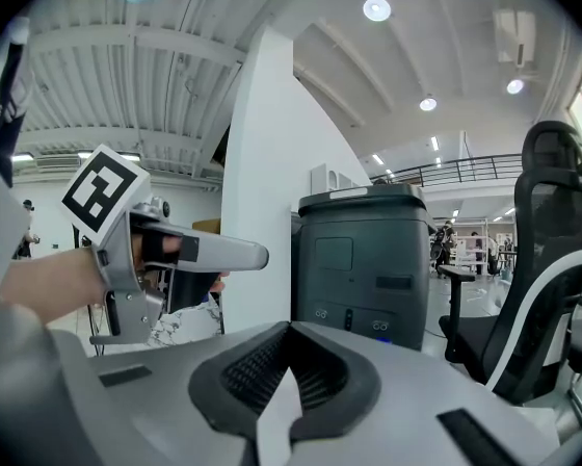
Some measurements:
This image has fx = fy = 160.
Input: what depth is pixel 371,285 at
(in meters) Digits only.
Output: 0.479
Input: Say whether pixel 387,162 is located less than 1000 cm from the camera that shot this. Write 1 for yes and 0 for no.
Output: 1
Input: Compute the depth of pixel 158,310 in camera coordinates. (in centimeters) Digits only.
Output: 10.7
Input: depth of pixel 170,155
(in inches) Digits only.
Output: 94.7
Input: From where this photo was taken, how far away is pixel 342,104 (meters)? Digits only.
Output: 4.020
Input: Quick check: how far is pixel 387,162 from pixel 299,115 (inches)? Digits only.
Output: 203.1
